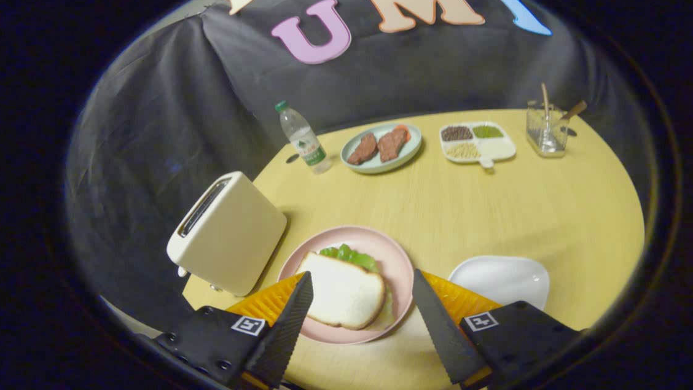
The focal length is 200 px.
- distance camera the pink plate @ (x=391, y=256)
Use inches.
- 10.6 inches
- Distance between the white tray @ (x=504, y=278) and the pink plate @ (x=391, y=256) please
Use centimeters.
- 16.6 centimeters
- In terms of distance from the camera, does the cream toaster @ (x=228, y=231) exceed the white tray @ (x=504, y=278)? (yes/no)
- yes
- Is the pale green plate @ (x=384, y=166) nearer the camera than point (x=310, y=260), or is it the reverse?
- point (x=310, y=260)
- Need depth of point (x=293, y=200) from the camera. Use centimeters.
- 50.2 centimeters
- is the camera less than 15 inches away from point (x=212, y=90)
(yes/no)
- no
